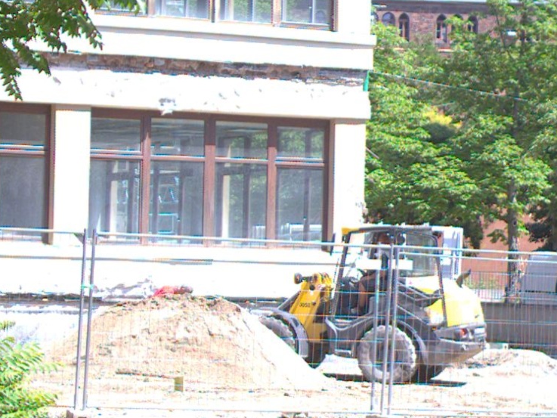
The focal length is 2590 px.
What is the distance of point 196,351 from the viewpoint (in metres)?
38.0

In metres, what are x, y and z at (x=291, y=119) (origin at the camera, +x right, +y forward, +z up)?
(0.24, 49.79, 1.71)

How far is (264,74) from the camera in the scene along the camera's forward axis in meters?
49.4

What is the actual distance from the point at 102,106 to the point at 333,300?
8.48 meters

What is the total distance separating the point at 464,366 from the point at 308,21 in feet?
35.4

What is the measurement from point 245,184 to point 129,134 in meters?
2.77

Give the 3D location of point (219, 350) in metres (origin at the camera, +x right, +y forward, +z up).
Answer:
(-0.86, 37.91, -2.05)

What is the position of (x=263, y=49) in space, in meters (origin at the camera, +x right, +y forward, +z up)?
(-0.28, 49.22, 3.00)

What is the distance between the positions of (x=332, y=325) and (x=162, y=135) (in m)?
14.8

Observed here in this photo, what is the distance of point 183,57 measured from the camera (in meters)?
48.5

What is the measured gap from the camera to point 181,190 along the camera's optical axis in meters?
58.5

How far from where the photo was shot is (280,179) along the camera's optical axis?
162 feet

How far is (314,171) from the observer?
50.0 m

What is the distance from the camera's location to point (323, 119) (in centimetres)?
5007

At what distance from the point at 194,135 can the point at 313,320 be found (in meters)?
14.0

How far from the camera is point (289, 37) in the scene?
49474mm

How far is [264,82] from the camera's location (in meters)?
49.4
